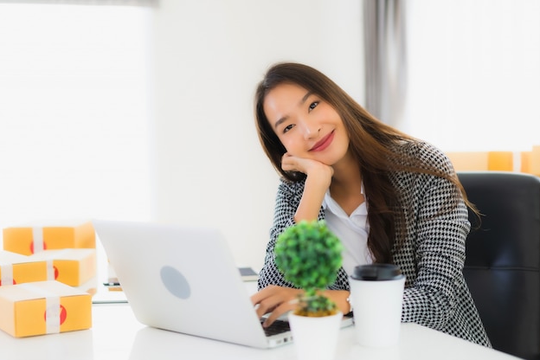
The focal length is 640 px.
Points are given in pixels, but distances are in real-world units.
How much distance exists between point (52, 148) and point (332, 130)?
9.31 feet

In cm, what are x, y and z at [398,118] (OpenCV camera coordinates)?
(78, -37, 391)

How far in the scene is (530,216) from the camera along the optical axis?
4.48 feet

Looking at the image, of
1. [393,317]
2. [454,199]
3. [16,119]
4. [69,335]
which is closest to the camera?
[393,317]

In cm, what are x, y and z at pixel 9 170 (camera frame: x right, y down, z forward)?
(-158, -6, 388)

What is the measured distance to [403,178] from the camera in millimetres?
1470

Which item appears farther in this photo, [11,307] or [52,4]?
[52,4]

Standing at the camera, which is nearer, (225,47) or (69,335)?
(69,335)

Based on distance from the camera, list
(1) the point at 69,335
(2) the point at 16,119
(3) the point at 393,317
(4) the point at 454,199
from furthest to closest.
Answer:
(2) the point at 16,119 → (4) the point at 454,199 → (1) the point at 69,335 → (3) the point at 393,317

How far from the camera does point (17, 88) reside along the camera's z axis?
388 cm

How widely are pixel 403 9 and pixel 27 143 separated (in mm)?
2425

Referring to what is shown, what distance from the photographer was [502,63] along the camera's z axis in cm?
328

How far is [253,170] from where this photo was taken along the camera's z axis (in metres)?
4.11

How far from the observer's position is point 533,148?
3.12 m

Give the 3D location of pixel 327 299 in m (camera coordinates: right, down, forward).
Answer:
(0.07, 0.15, 0.79)

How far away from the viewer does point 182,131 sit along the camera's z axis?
13.2 feet

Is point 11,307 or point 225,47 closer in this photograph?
point 11,307

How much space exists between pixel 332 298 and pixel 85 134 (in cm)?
312

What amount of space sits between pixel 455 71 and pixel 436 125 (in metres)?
0.32

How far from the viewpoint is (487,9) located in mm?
3355

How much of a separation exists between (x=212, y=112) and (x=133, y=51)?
0.61 meters

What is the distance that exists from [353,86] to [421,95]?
49 cm

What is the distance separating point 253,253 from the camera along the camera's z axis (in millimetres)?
4125
